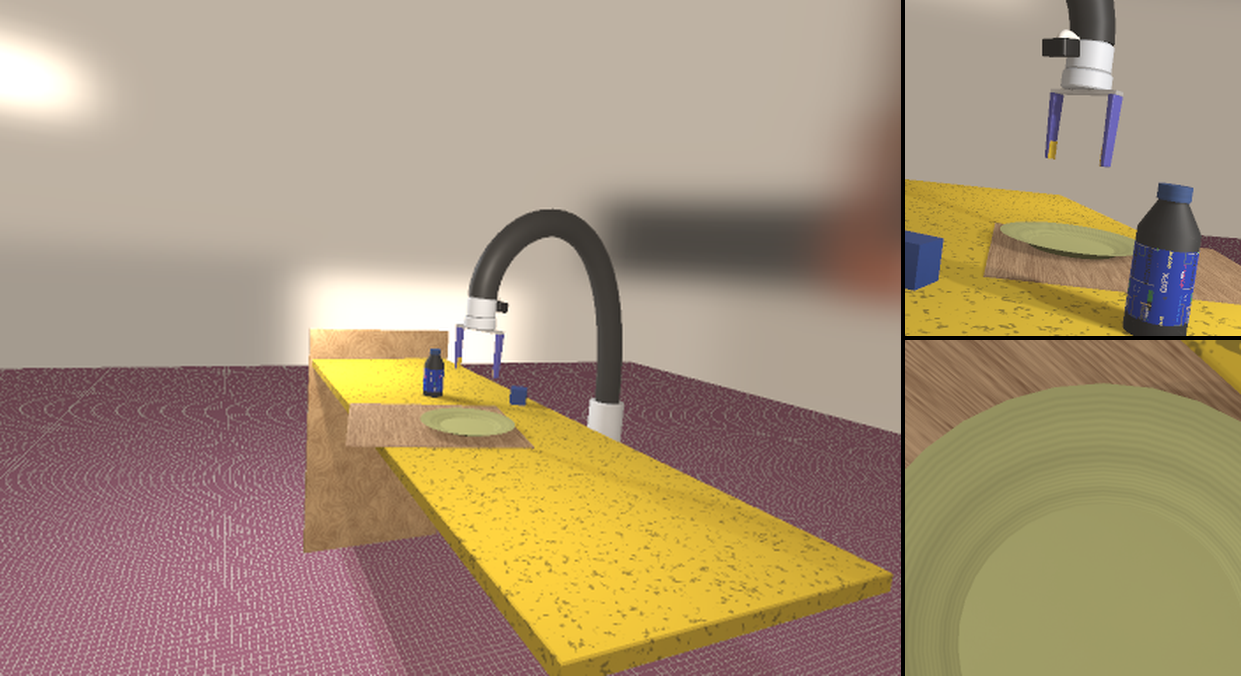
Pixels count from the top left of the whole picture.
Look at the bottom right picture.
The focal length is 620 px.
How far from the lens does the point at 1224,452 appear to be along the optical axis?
239mm

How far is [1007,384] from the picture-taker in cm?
25.7

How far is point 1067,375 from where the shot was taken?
0.255m

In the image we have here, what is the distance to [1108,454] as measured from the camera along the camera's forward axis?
24.5 centimetres

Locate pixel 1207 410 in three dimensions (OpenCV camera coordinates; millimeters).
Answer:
(51, -36, 236)

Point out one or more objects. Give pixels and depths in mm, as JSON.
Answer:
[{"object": "plate", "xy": [1101, 632], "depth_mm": 255}]

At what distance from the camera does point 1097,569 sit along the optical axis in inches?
9.99

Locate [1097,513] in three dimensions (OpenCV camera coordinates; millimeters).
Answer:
(10, 2, 253)

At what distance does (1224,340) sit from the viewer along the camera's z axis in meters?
0.253

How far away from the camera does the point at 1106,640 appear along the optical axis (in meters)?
0.255

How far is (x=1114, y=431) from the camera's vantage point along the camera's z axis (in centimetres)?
24.2
